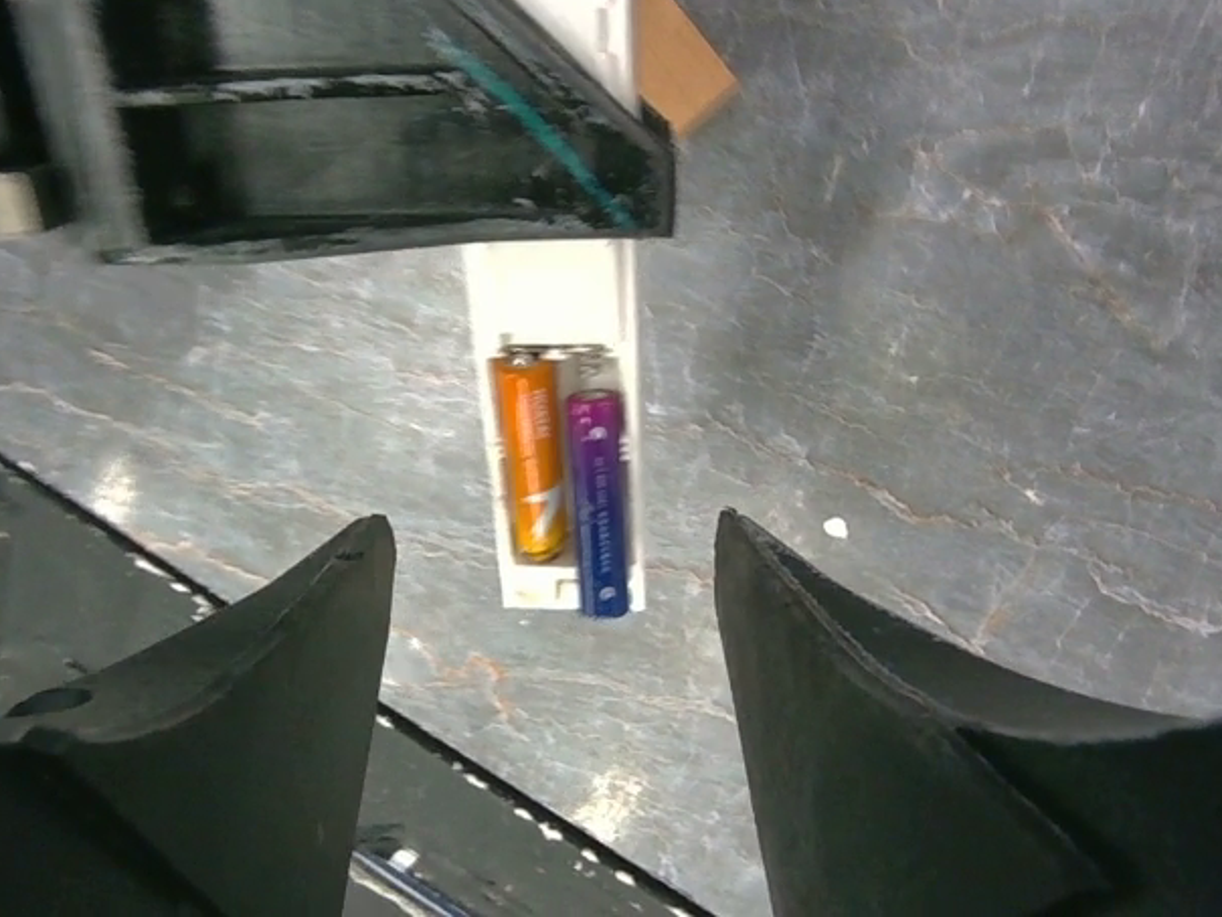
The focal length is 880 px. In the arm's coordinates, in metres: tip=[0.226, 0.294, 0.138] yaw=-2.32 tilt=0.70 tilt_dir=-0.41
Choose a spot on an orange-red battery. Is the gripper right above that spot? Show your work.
Orange-red battery: at (525, 375)
Where the gripper would land: (579, 501)
Offset right in the image: about -0.008 m
Offset up in the image: about 0.024 m
Image right, in the arm's axes = (cos(yaw), sin(yaw)) = (cos(-2.32), sin(-2.32)) = (-0.681, -0.732)
Image up, in the arm's axes = (-sin(yaw), cos(yaw)) = (0.732, -0.681)
Move = offset right * image right + offset up * image up = -0.008 * (-0.681, -0.732) + 0.024 * (0.732, -0.681) = (0.023, -0.010) m
New position = tip + move = (0.226, 0.294) + (0.023, -0.010) = (0.249, 0.284) m
Length of the move = sqrt(0.023^2 + (-0.010)^2) = 0.025 m
Lined up (within 0.02 m)? 0.025 >= 0.02, so no
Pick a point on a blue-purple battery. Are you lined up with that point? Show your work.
Blue-purple battery: at (591, 405)
Where the gripper would land: (579, 501)
Offset right in the image: about 0.004 m
Offset up in the image: about 0.020 m
Image right, in the arm's axes = (cos(yaw), sin(yaw)) = (cos(-2.32), sin(-2.32)) = (-0.681, -0.732)
Image up, in the arm's axes = (-sin(yaw), cos(yaw)) = (0.732, -0.681)
Move = offset right * image right + offset up * image up = 0.004 * (-0.681, -0.732) + 0.020 * (0.732, -0.681) = (0.012, -0.017) m
New position = tip + move = (0.226, 0.294) + (0.012, -0.017) = (0.238, 0.277) m
Length of the move = sqrt(0.012^2 + (-0.017)^2) = 0.021 m
Lined up (within 0.02 m)? 0.021 >= 0.02, so no
